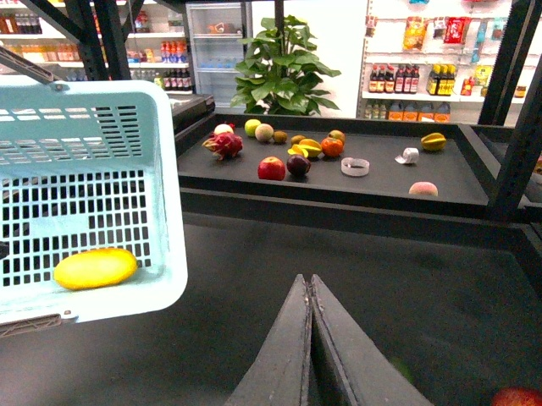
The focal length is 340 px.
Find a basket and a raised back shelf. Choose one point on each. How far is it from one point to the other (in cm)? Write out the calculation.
Basket: pixel (93, 153), depth ~ 53.6 cm
Raised back shelf: pixel (364, 182), depth ~ 114.0 cm
Gap across the image ~ 59.9 cm
Depth gap = 114.0 - 53.6 = 60.4 cm
Total distance = sqrt(gap across the image**2 + depth gap**2) = sqrt(59.9**2 + 60.4**2) = 85.1 cm
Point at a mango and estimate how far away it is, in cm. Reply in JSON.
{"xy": [95, 267], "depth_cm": 48.1}
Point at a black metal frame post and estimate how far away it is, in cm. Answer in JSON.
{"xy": [518, 127], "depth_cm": 71.6}
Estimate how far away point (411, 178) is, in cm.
115.8
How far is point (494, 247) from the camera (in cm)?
81.6
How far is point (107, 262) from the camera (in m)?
0.487
